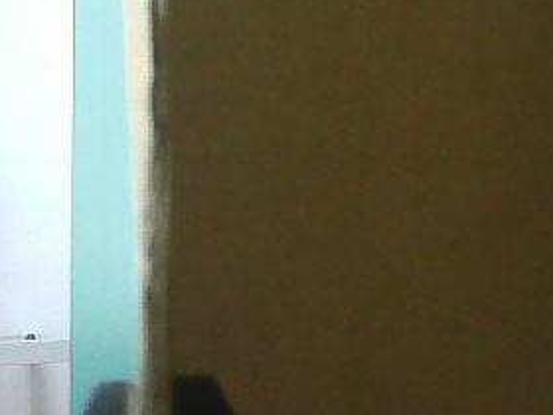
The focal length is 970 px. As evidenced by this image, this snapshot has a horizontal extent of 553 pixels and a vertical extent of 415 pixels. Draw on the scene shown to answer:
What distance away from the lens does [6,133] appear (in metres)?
3.075

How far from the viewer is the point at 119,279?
0.584 meters

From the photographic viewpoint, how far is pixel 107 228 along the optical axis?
60.1 centimetres

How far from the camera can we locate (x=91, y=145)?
2.039ft
